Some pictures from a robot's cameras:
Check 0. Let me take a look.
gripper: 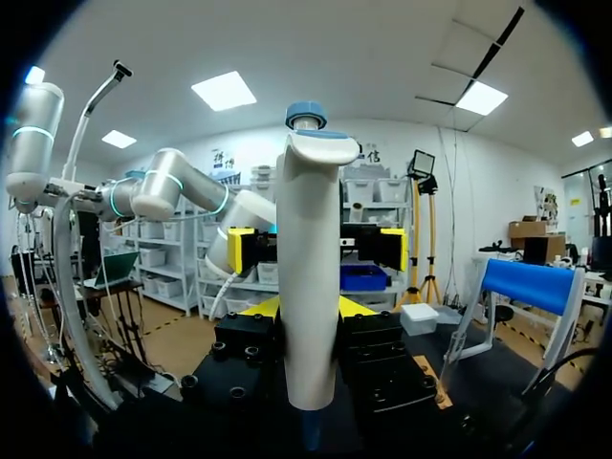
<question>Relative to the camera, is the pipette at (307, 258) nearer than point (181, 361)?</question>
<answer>Yes.</answer>
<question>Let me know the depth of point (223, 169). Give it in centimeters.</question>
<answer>266</answer>
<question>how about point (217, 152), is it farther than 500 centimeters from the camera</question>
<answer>No.</answer>
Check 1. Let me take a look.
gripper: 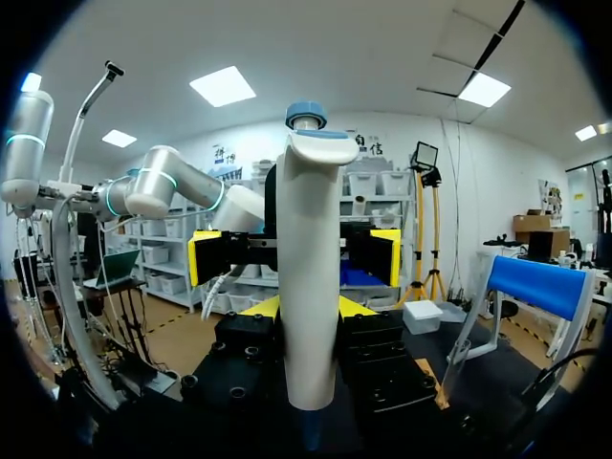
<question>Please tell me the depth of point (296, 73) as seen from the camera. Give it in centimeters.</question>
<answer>165</answer>
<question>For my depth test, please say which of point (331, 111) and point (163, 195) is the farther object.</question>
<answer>point (331, 111)</answer>
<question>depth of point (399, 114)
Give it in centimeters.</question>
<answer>229</answer>
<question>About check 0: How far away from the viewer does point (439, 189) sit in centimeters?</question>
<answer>225</answer>
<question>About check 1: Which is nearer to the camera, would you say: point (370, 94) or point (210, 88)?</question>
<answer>point (210, 88)</answer>
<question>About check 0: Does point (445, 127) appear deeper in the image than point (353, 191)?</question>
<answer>Yes.</answer>
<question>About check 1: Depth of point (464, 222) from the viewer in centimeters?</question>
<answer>213</answer>
